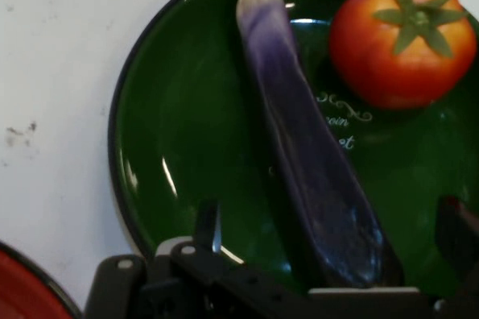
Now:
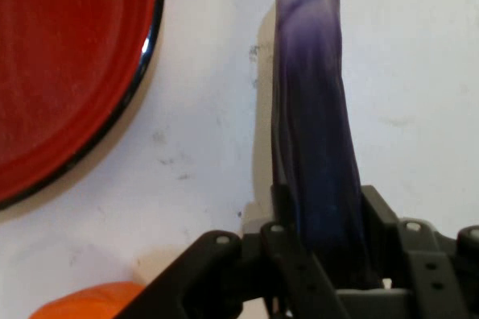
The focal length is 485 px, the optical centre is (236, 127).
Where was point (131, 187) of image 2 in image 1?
out of view
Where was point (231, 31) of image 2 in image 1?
out of view
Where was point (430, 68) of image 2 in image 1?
out of view
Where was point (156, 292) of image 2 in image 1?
on the gripper
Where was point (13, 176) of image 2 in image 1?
out of view
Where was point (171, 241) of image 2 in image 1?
out of view
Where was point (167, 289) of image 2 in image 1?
on the gripper
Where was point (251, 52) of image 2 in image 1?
out of view
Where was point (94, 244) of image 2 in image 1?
out of view
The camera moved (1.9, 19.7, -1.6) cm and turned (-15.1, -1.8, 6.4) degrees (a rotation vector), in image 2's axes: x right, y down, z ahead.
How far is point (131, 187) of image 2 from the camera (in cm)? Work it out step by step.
Same point in image 1: out of view, so can't triangulate
Depth by eye ≈ 27.0 cm
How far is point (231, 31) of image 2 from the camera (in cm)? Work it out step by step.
Same point in image 1: out of view, so can't triangulate
Depth by eye ≈ 27.6 cm
